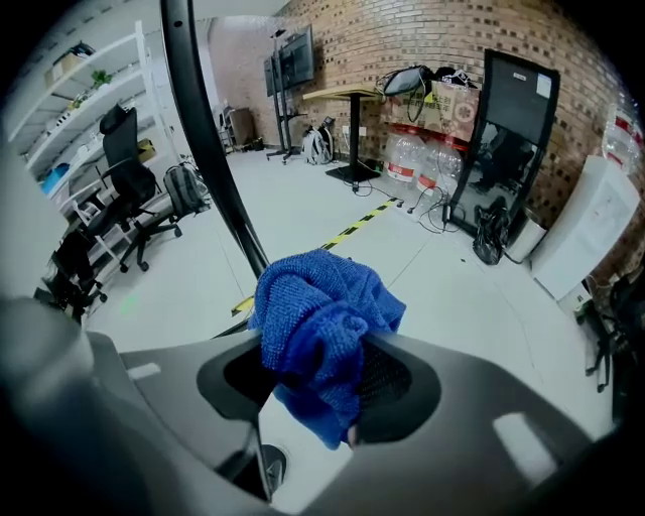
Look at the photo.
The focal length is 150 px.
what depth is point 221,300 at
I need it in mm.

541 millimeters

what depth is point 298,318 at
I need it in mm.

72 millimeters

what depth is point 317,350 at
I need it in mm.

71 millimeters

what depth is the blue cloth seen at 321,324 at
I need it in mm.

73 millimeters

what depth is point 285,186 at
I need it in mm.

1228 millimeters

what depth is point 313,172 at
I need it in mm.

1417 millimeters

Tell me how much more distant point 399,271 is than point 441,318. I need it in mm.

153 millimeters

